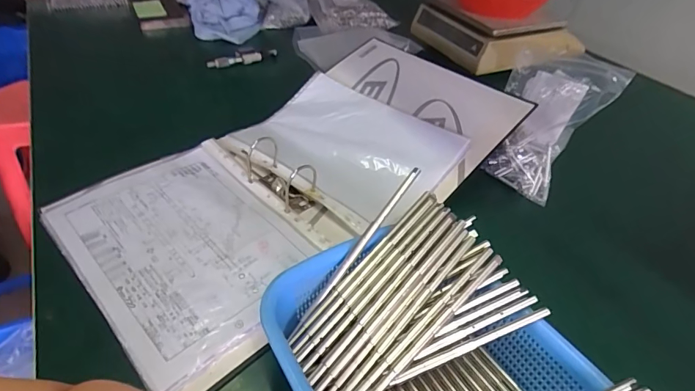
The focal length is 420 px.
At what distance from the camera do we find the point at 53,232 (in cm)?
47.2

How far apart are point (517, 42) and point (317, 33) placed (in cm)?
40.3

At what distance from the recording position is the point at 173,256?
0.463 meters

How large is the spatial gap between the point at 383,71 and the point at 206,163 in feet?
1.127

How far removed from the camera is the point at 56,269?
17.17 inches

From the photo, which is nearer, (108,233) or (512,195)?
(108,233)

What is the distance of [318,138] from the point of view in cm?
65.1

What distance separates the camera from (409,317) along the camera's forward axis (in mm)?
383

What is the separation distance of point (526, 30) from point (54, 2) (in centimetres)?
98.1

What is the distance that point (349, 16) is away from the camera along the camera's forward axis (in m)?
0.979

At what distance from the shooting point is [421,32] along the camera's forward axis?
98.7 cm

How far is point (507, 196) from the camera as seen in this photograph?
2.010 feet

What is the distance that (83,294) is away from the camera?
0.417 metres

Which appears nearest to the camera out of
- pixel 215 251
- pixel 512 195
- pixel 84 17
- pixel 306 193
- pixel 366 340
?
pixel 366 340

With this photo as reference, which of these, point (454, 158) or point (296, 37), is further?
point (296, 37)

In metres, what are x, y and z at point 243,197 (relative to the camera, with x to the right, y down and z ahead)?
(-0.135, 0.003, 0.547)

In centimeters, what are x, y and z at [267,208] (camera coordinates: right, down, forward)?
(-10.2, 1.7, 53.9)

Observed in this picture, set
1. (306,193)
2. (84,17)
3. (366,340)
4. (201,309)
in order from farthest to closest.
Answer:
(84,17)
(306,193)
(201,309)
(366,340)

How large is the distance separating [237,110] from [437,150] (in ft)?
1.756

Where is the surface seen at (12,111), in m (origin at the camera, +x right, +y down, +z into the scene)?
(-0.813, -0.203, 1.018)

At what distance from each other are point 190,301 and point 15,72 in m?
1.353

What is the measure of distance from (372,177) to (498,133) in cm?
20.0

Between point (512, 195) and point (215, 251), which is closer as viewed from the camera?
point (215, 251)
